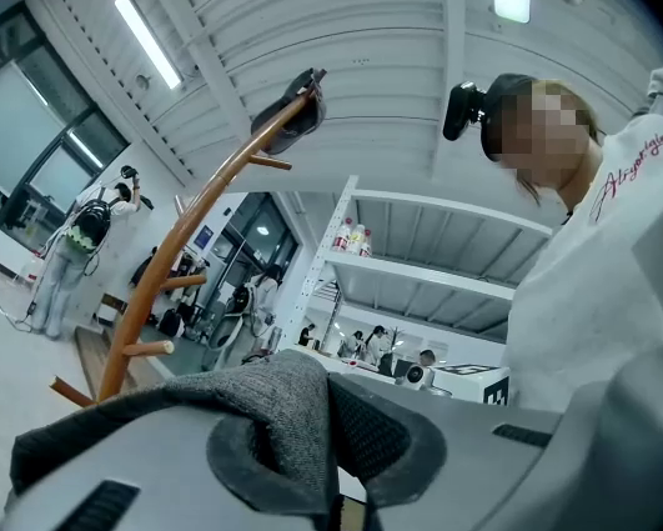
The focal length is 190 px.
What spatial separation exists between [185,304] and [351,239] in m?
3.543

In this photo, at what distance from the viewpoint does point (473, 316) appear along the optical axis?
0.875 metres

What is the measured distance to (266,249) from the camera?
19.004 feet

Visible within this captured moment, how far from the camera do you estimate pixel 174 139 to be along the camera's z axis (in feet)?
7.018

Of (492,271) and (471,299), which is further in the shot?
(492,271)

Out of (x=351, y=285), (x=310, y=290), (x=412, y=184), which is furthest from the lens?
(x=412, y=184)

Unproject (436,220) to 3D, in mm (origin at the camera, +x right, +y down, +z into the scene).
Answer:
(586, -258, 990)

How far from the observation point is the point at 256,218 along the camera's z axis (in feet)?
16.775

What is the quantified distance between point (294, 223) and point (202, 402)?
21.368 feet

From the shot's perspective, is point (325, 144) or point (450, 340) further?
point (450, 340)

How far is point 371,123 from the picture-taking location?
5.011 ft

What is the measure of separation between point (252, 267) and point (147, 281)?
551.0 centimetres

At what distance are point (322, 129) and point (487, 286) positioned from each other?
6.370 ft

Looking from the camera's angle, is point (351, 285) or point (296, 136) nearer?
point (296, 136)

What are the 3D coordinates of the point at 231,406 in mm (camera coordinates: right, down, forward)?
(-38, 53, 54)

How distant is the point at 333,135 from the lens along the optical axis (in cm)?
174.4

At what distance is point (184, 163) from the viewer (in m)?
2.593

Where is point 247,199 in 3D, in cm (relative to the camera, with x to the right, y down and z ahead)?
(-222.5, -182.3, 472.9)

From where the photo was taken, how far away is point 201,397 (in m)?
0.054

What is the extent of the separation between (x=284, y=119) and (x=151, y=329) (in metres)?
3.483

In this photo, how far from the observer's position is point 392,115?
1409 millimetres

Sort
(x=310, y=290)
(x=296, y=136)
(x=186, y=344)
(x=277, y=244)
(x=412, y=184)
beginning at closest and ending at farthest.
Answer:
(x=296, y=136), (x=310, y=290), (x=412, y=184), (x=186, y=344), (x=277, y=244)

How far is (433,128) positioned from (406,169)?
1.585ft
